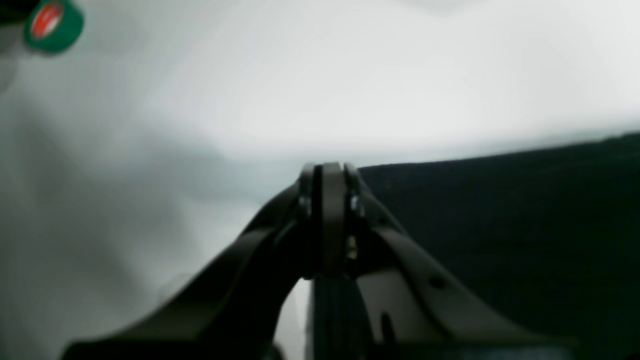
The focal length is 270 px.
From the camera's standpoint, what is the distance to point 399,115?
21.8 cm

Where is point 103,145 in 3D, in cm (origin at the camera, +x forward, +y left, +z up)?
(21.7, 17.9, 3.0)

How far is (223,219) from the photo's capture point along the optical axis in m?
0.210

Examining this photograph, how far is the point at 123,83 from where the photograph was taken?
0.736ft

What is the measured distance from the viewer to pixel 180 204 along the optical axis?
8.31 inches

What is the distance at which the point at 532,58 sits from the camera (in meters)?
0.218

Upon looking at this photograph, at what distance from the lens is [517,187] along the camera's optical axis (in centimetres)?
19.4

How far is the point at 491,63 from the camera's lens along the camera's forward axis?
219 millimetres

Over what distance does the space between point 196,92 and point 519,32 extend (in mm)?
271

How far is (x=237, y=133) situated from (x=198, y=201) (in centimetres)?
6.2

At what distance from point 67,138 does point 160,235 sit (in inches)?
4.52

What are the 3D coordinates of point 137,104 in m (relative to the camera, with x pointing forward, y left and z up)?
(0.221, 0.154, 0.064)

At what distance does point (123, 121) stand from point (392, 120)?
217 mm

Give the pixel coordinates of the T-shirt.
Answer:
[499,225]

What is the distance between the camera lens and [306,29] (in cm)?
22.8
